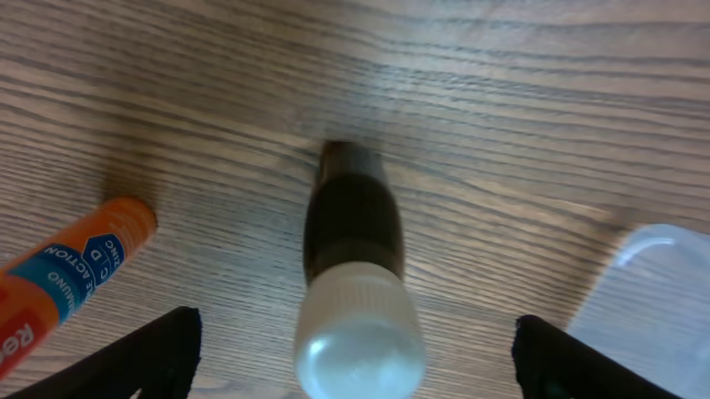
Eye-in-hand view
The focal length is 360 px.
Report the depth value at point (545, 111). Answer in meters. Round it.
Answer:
Point (545, 111) sits about 0.17 meters away.
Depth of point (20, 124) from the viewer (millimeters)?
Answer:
Approximately 163 millimeters.
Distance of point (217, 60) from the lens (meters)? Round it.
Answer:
Somewhere near 0.16 meters.
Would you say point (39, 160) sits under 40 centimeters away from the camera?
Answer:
yes
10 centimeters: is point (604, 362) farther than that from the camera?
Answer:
no
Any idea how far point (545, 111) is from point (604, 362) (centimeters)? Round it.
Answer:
Approximately 13 centimeters.
